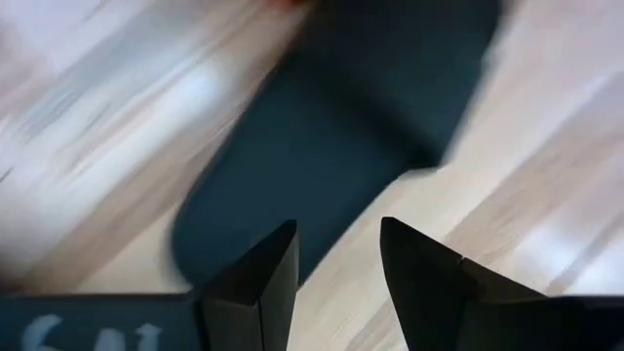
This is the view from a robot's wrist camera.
What depth does the camera see the point at <180, 105> at in cm? Reply in plain English. Answer: Estimated at 17.6 centimeters.
At what distance from the camera does the point at <260, 58> appear in cm? Reply in plain English. Answer: Looks like 18.3 centimeters.
How far is the point at <136, 169> located from the point at <419, 311> in cm? Reply in plain English. Answer: Best guess: 16.3 centimeters.
Say the depth of the point at <419, 311>. Measure in cm. Reply in plain English. Answer: Estimated at 7.7 centimeters.
Does the point at <136, 169> sit beyond the 10 centimeters mark from the camera? Write 1 for yes and 0 for no. Answer: 1
